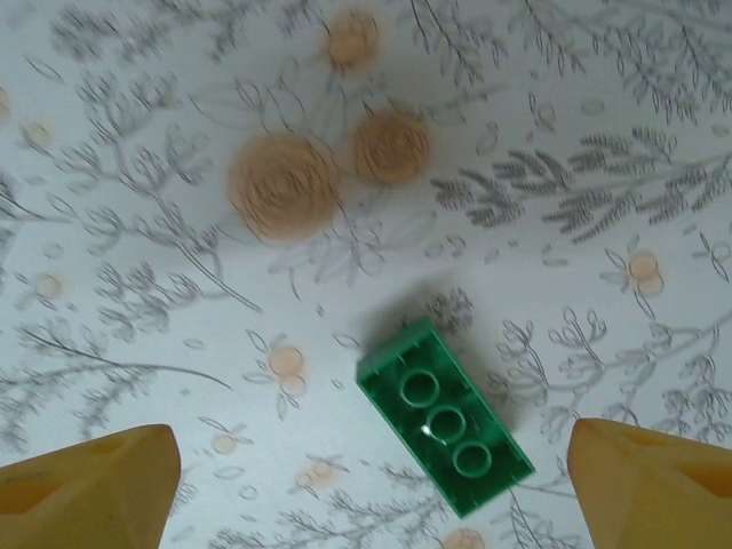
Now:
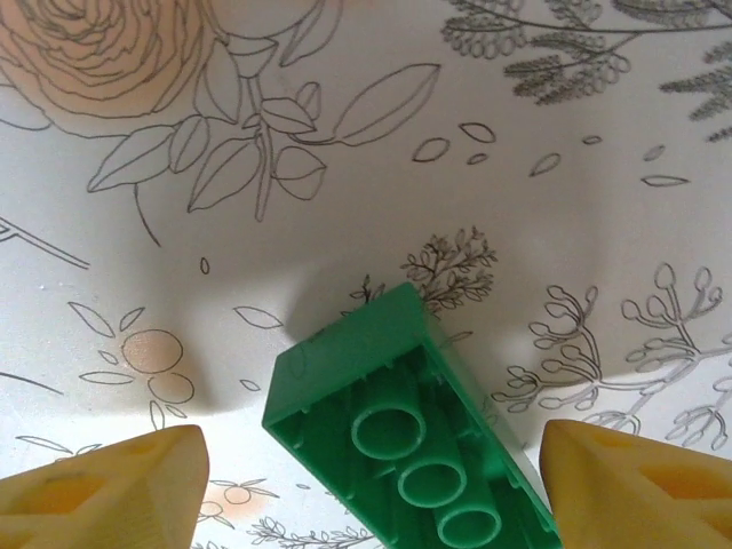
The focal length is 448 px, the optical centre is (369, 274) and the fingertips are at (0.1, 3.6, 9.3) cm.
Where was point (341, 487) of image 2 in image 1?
[393, 423]
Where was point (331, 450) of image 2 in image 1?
[389, 402]
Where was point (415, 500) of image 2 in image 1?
[438, 437]
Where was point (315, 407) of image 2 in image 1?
[381, 372]
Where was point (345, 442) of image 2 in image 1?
[397, 399]
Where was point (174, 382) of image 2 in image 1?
[295, 382]
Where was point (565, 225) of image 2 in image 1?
[507, 287]
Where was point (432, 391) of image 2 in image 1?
[443, 374]
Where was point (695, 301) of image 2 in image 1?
[591, 330]
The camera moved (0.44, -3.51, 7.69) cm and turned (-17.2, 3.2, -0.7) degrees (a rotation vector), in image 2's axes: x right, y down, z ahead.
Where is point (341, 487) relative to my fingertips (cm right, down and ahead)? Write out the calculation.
Match in image 1: (393, 423)
Lens distortion: small
Without the rotation = (393, 423) rotated by (17.2, -3.2, 0.7) degrees = (366, 283)
Disparity in y = 283 - 487 = -204 px
Pixels from centre = 283 - 274 = 9 px
Depth = (focal length * move down - pixels from centre * move ahead) / disparity = (448 * (-3.51) - 9 * 7.69) / (-204) = (-1572.48 - 69.21) / (-204) = -1641.69 / (-204) = 8.0 cm
Right of the camera = (x - centre x) * depth / focal length = (341 - 369) * 8.0 / 448 = -0.5 cm
Down from the camera = (y - centre y) * depth / focal length = (487 - 274) * 8.0 / 448 = 3.8 cm
Offset = (right, down, depth) - fingertips = (-0.5, 3.8, 8.0) - (0.1, 3.6, 9.3) = (-0.6, 0.2, -1.3) cm
If I closed now, would that point be between the fingertips? yes
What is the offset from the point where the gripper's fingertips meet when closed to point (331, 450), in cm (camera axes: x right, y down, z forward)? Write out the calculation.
Match in image 1: (389, 402)
Lens distortion: small
Without the rotation = (389, 402) rotated by (17.2, -3.2, 0.7) degrees = (363, 264)
Disparity in y = 264 - 450 = -186 px
Pixels from centre = 264 - 274 = -10 px
Depth = (focal length * move down - pixels from centre * move ahead) / disparity = (448 * (-3.51) - (-10) * 7.69) / (-186) = (-1572.48 - (-76.9)) / (-186) = -1495.58 / (-186) = 8.0 cm
Right of the camera = (x - centre x) * depth / focal length = (331 - 369) * 8.0 / 448 = -0.7 cm
Down from the camera = (y - centre y) * depth / focal length = (450 - 274) * 8.0 / 448 = 3.1 cm
Offset = (right, down, depth) - fingertips = (-0.7, 3.1, 8.0) - (0.1, 3.6, 9.3) = (-0.8, -0.5, -1.3) cm
If I closed now, would that point be between the fingertips? yes
